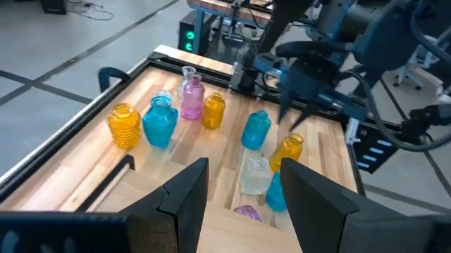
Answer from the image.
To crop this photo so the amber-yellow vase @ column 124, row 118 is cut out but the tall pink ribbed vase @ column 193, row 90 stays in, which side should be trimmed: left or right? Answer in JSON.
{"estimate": "left"}

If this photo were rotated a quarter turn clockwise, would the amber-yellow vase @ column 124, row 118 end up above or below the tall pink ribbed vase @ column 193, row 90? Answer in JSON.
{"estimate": "above"}

